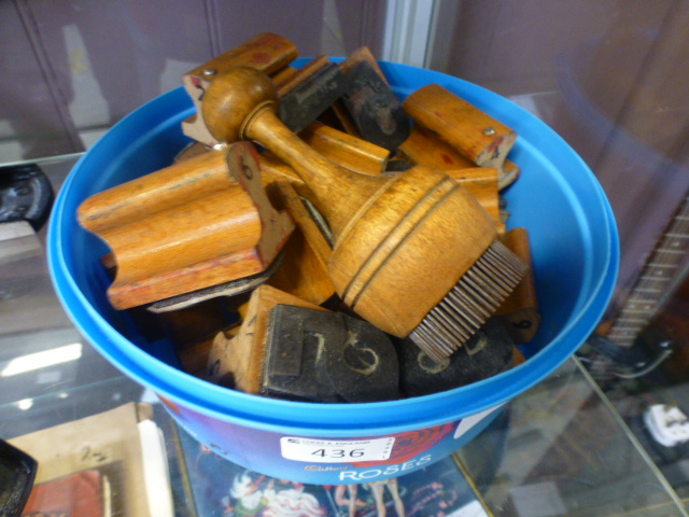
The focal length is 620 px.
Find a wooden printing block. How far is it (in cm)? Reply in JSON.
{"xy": [188, 226], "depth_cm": 22.5}
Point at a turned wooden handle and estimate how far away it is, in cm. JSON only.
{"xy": [263, 125], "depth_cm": 25.8}
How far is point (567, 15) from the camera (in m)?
0.338
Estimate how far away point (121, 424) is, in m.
0.298
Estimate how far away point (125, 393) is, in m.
0.313
